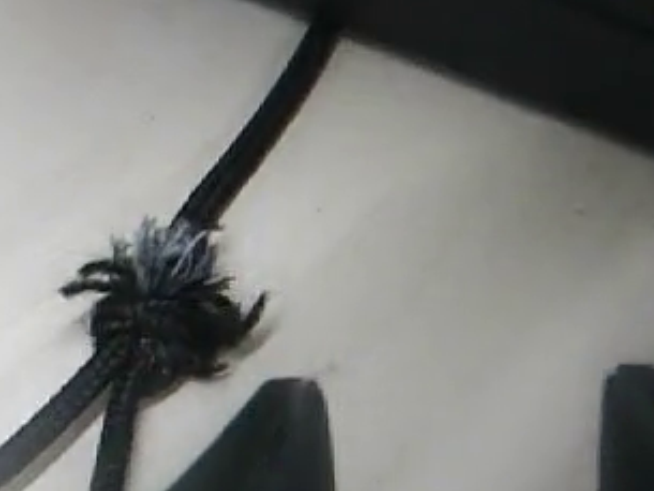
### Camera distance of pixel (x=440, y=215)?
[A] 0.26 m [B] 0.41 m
A

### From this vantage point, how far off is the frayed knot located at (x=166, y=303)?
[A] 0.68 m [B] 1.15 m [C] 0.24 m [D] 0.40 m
C

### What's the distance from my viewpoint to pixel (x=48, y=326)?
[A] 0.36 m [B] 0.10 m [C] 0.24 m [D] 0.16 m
C

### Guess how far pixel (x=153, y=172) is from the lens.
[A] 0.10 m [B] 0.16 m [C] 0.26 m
C

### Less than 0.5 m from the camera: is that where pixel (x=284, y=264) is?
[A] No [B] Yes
B

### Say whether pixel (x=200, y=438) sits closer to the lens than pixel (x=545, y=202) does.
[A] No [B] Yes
B

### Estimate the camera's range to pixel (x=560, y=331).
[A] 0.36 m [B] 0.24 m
B

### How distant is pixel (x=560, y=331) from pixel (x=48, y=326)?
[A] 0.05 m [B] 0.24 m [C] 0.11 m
C

